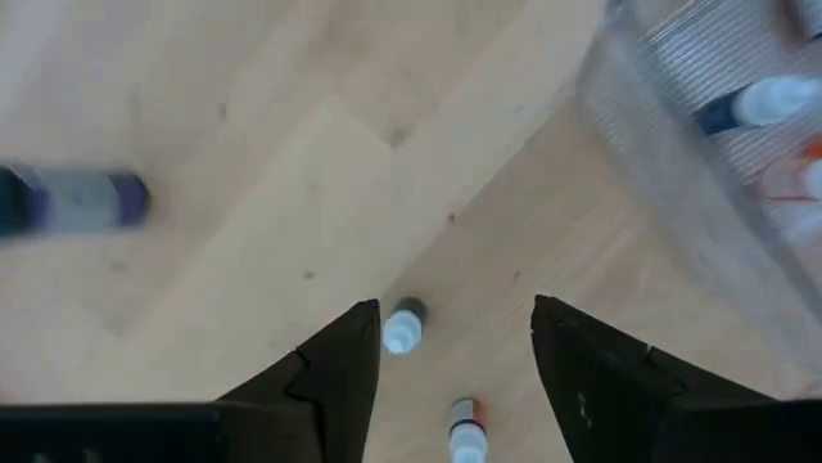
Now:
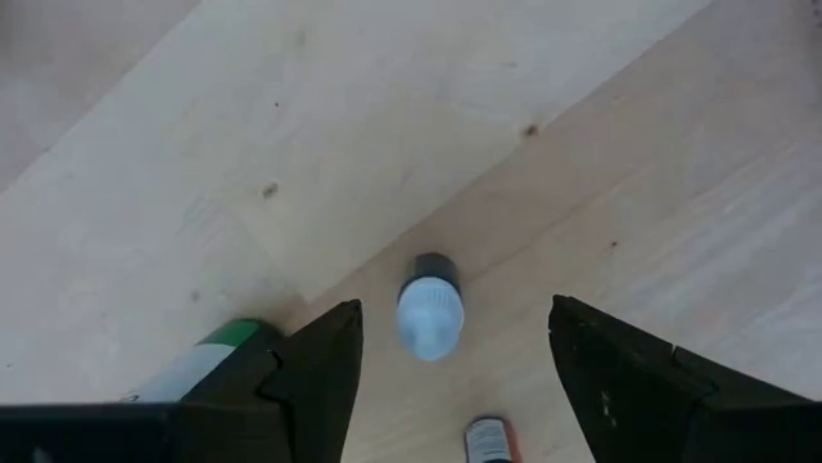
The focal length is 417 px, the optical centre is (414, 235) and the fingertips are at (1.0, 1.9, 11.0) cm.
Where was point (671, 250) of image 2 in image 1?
[554, 272]
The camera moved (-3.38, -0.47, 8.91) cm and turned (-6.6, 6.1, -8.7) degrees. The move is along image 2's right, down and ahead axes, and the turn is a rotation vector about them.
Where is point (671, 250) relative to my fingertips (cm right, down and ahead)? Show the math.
Match in image 1: (554, 272)
Lens distortion: small
Without the rotation = (554, 272) rotated by (6.6, -6.1, 8.7) degrees = (502, 240)
Disparity in x = 502 - 671 = -169 px
Pixels from centre = 502 - 414 = 88 px
Depth = (focal length * move right - pixels from centre * move ahead) / disparity = (417 * (-3.38) - 88 * 8.91) / (-169) = (-1409.46 - 784.08) / (-169) = -2193.54 / (-169) = 13.0 cm
Right of the camera = (x - centre x) * depth / focal length = (671 - 414) * 13.0 / 417 = 8.0 cm
Down from the camera = (y - centre y) * depth / focal length = (250 - 235) * 13.0 / 417 = 0.5 cm
From the fingertips = (right, down, depth) - fingertips = (8.0, 0.5, 13.0) - (1.0, 1.9, 11.0) = (7.0, -1.4, 2.0) cm
Between the fingers? no
